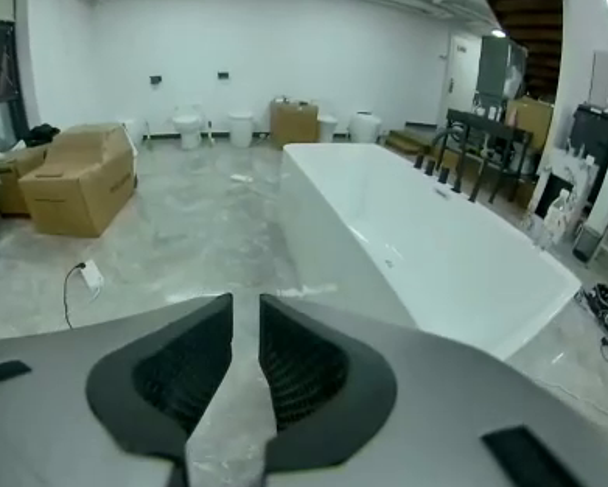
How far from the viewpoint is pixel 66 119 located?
180.6cm

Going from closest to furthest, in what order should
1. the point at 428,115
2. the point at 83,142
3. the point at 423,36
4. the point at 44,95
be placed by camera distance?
the point at 83,142, the point at 44,95, the point at 423,36, the point at 428,115

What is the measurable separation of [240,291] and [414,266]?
0.96 metres

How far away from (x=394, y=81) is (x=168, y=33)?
4234 mm

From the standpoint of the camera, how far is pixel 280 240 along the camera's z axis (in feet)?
5.23

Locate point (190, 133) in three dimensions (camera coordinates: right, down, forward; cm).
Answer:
(-162.4, -157.0, 285.9)

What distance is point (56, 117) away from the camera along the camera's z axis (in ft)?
5.35

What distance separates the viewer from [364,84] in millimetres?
3764

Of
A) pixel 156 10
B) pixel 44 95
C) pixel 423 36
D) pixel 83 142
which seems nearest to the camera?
pixel 83 142

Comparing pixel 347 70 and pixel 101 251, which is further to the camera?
pixel 347 70

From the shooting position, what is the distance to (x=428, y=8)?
280.9 cm

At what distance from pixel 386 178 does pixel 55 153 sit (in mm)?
2492

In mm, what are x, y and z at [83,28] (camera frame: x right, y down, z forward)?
(-3187, -3052, 1504)

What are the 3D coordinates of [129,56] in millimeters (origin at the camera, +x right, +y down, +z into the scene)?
(-2662, -2848, 2231)

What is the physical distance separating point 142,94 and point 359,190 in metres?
3.71

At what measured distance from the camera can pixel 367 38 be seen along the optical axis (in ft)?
10.59

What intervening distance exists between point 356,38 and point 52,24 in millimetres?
4811

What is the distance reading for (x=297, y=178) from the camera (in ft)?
4.02

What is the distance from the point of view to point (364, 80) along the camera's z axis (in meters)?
3.71

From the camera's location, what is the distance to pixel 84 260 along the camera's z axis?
3.559 ft

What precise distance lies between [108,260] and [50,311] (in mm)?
456

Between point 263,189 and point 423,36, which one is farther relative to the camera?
point 423,36

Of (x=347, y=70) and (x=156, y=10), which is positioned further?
(x=347, y=70)
